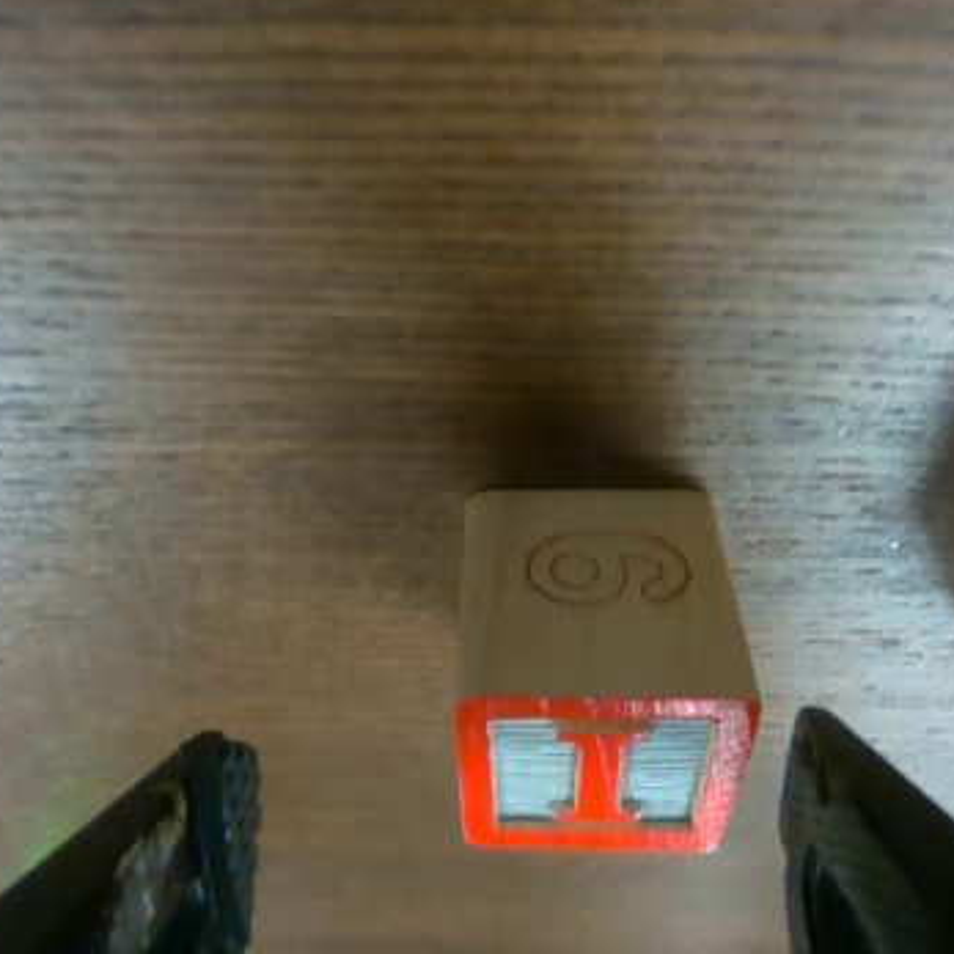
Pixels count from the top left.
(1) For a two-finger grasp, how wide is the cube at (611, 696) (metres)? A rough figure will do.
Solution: About 0.03 metres, judging by the image.
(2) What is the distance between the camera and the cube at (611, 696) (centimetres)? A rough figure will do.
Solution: Somewhere near 9 centimetres.
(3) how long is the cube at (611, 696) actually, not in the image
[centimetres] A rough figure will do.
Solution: 4 centimetres.
